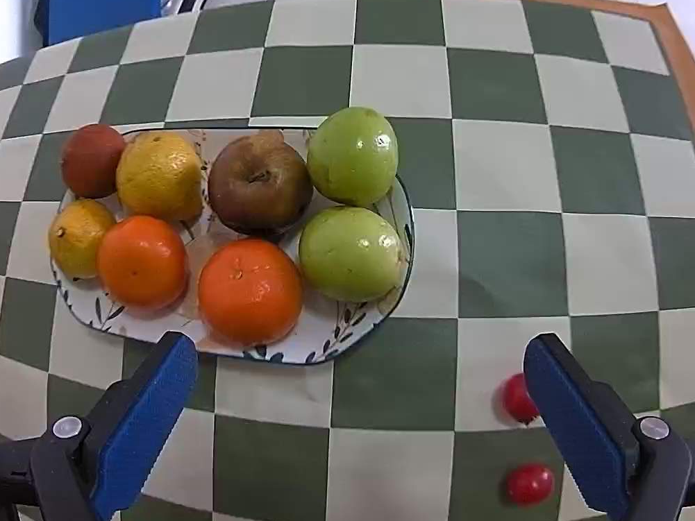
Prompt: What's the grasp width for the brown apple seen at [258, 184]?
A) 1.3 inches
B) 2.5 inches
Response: B

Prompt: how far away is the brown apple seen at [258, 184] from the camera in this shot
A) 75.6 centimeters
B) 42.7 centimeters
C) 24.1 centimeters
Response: C

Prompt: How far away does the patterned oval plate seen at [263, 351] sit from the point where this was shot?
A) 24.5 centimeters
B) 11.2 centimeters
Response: A

